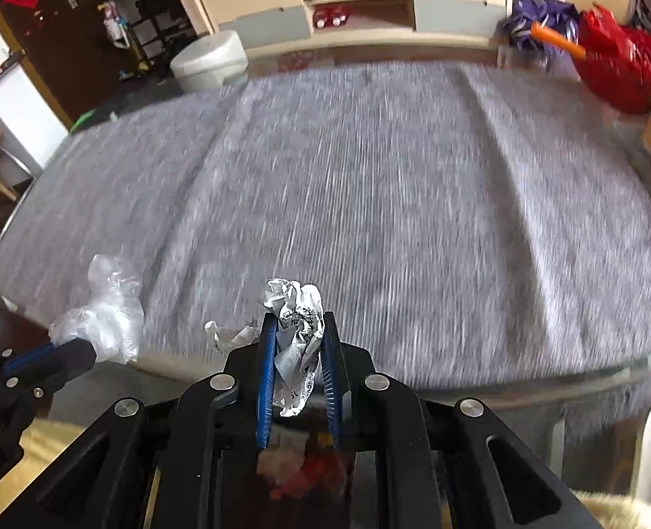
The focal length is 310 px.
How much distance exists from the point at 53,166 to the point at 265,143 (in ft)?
1.73

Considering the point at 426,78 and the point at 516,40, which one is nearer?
the point at 426,78

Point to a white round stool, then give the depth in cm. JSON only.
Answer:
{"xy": [210, 59], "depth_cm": 99.3}

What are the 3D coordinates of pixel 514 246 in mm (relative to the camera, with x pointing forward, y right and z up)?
(206, 144, 11)

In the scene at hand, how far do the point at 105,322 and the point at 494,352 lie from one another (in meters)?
0.23

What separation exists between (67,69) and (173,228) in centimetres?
232.8

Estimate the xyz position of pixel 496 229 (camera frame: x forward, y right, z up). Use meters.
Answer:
(0.218, 0.135, 0.025)

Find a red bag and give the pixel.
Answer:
(626, 61)

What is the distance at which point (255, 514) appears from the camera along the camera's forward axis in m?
0.39

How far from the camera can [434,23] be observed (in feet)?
3.48

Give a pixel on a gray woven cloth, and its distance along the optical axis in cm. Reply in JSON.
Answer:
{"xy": [372, 198], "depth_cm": 25.3}

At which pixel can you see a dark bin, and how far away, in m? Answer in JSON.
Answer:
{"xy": [296, 487], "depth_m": 0.424}

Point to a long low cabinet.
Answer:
(357,3)

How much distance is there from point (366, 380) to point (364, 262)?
148 millimetres

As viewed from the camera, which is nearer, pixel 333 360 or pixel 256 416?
pixel 256 416

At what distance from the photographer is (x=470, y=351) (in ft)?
0.59

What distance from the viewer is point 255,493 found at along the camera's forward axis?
42.3 cm

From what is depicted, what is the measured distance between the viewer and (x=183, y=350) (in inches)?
8.29

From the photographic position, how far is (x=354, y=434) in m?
0.07

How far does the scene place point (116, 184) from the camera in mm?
341

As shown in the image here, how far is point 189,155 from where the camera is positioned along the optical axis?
33.4 cm
